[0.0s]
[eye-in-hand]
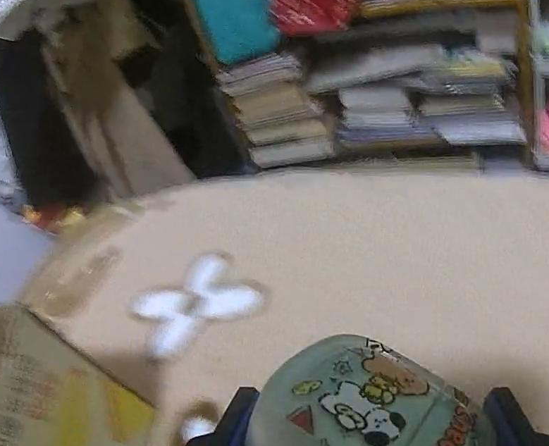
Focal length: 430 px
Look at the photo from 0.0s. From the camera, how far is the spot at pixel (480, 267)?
approximately 23.3 cm
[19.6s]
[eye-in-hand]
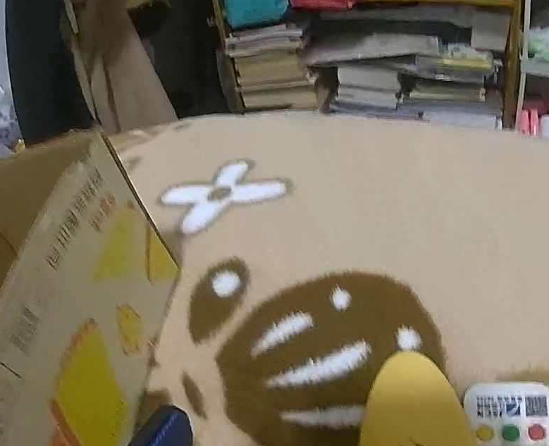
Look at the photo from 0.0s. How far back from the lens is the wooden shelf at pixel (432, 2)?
approximately 72.8 cm
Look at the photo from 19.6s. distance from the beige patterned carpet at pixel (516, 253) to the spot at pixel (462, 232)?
approximately 3.7 cm
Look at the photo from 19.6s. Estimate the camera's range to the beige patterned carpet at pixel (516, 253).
approximately 23.2 cm
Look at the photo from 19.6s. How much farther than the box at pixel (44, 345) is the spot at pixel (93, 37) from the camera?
approximately 75.9 cm
